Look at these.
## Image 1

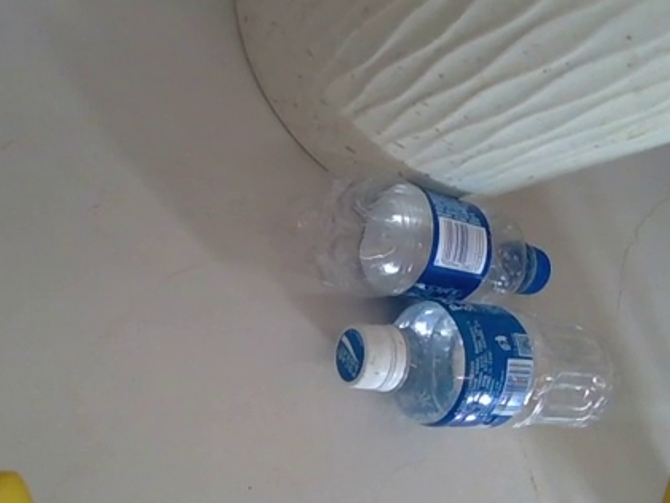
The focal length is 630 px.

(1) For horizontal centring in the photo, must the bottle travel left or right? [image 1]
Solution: left
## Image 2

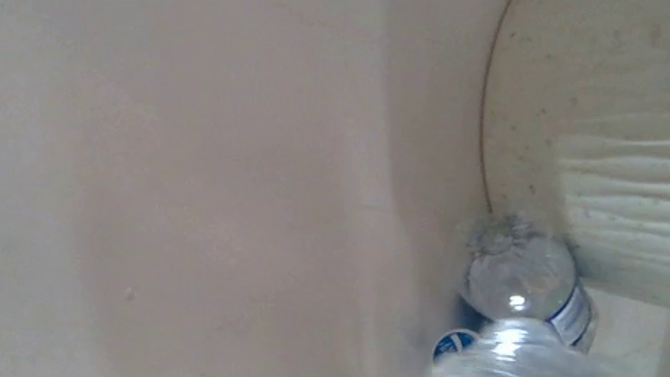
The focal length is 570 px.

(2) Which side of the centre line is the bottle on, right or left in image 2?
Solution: right
